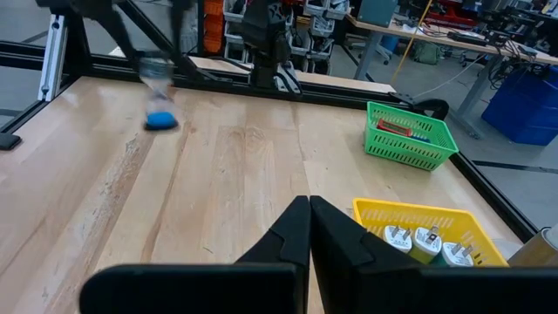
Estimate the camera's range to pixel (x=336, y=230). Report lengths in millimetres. 75
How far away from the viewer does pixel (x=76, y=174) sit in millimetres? 351
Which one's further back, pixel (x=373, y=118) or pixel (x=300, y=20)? pixel (x=300, y=20)
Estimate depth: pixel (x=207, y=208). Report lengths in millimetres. 346
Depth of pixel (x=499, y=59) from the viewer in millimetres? 2439
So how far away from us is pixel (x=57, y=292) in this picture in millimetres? 244
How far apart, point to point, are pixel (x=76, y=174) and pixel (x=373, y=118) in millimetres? 491
